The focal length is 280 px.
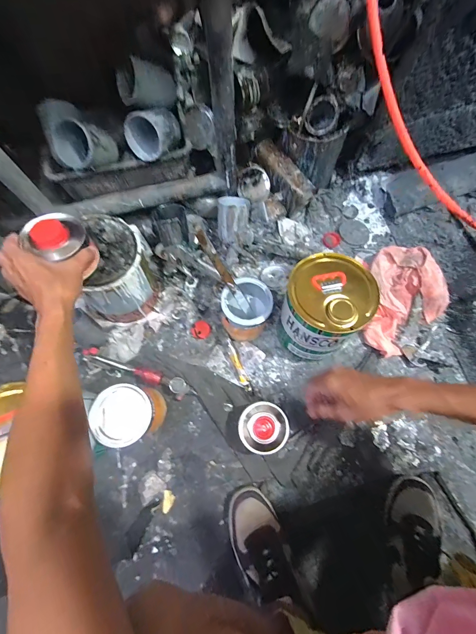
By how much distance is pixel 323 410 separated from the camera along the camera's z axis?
43.8 centimetres

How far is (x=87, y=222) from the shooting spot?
55.2cm

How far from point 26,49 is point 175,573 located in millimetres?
1294

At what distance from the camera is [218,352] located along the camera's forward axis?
2.219 feet

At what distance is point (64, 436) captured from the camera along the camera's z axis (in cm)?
28.2

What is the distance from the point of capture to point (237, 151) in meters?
0.727

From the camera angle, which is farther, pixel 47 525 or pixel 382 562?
pixel 382 562

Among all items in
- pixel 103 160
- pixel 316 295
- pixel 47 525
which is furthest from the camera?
pixel 103 160

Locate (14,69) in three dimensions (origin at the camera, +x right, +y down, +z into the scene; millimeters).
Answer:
(-590, -655, 737)

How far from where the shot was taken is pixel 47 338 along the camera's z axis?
33.0 centimetres

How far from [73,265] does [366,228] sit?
2.440 feet

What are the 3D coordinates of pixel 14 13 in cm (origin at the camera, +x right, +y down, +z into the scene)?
(-55.3, -75.1, 69.0)

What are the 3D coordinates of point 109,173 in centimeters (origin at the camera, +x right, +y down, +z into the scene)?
(-28.9, -32.1, 62.5)

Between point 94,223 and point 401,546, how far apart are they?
2.754 feet

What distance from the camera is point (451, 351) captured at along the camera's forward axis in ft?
2.204

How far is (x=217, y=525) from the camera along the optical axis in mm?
572

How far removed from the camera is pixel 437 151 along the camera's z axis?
0.774 meters

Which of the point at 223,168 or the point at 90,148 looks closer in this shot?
the point at 90,148

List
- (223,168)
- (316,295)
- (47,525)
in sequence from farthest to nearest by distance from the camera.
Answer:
(223,168)
(316,295)
(47,525)

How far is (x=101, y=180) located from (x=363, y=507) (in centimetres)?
91.0

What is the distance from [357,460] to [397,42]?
2.742 ft

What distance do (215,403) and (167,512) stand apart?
0.234 metres

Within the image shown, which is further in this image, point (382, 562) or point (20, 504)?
point (382, 562)
